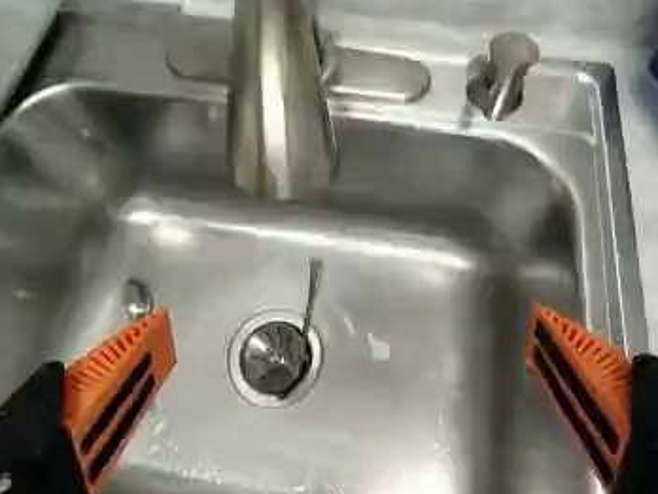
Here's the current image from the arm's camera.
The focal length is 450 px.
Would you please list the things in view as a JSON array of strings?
["stainless steel sink", "metal faucet", "sink drain", "thin-handled metal object at the drain", "small shiny rounded metal object", "orange and black gripper fingers", "countertop"]
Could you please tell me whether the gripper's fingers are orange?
Yes, the gripper's fingers are orange with black parts.
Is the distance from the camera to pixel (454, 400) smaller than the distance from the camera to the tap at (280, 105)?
no
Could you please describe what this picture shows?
A gripper with two orange and black fingers is held over a stainless steel sink with a metal faucet, and a thin-handled metal object rests at the drain.
